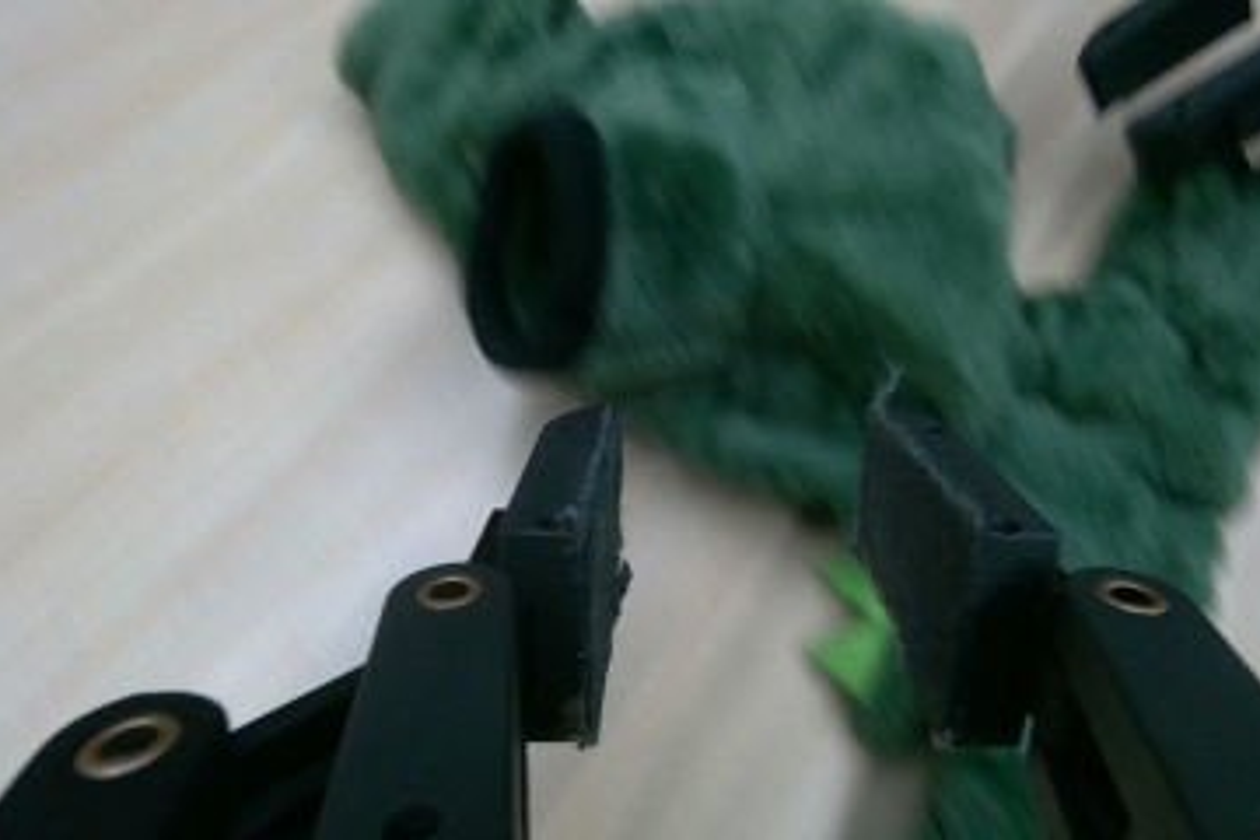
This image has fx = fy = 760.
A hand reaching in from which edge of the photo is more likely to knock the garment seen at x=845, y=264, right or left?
right
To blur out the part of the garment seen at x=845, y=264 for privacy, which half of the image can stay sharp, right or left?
left
